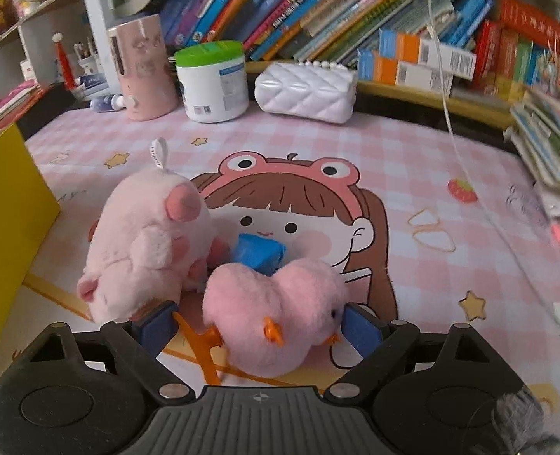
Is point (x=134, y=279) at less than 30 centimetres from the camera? Yes
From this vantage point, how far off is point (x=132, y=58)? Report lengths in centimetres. Roughly 32.3 centimetres.
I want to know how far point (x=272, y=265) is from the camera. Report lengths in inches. Its depth is about 7.8 inches.
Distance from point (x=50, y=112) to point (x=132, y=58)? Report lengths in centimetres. About 37.8 centimetres apart.
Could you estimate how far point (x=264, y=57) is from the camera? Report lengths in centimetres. About 45.1 centimetres from the camera.
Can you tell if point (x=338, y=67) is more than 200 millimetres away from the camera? Yes
